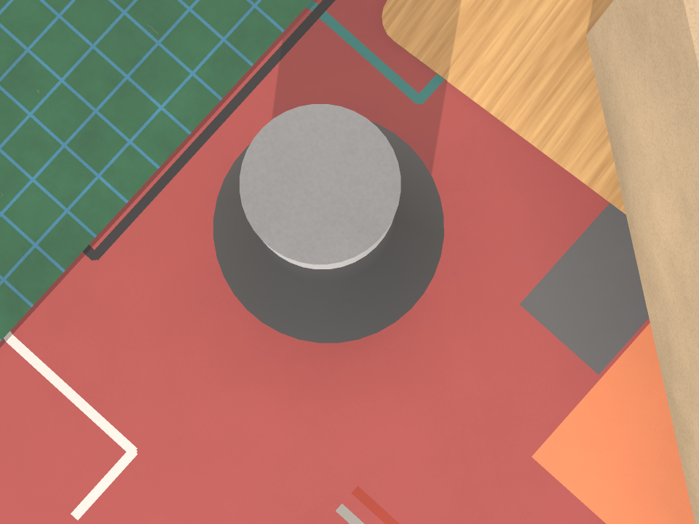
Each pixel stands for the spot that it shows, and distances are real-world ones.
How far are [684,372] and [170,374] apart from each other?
18.3 centimetres

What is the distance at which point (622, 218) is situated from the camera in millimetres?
463

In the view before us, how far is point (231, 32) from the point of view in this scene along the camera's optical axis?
4.408 feet

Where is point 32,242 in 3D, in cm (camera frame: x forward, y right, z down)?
(133.0, -33.7, -2.1)

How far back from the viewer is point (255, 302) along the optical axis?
12.38 inches

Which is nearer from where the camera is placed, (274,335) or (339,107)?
(339,107)

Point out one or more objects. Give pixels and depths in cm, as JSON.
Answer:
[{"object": "bottle", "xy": [325, 222], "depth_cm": 23.1}]

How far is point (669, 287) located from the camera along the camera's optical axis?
42.3 centimetres

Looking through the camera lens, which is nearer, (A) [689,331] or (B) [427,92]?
(A) [689,331]

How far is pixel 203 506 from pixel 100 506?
38mm

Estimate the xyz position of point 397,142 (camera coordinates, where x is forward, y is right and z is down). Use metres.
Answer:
(0.320, 0.012, -0.031)

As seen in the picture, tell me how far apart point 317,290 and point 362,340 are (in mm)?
173

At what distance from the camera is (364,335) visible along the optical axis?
1.055 ft

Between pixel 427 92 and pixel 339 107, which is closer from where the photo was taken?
pixel 339 107

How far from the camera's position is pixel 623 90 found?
42.9 cm

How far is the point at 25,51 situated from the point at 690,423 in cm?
106.0

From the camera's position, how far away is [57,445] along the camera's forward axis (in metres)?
0.458

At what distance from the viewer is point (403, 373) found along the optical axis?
1.509 feet
